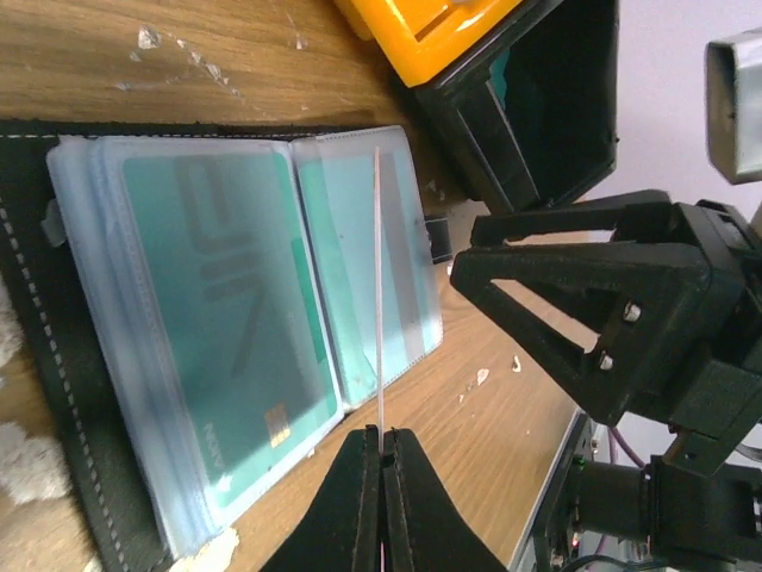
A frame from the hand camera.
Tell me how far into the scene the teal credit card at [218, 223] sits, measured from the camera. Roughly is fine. about 12 cm
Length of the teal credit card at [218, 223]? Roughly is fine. about 9 cm
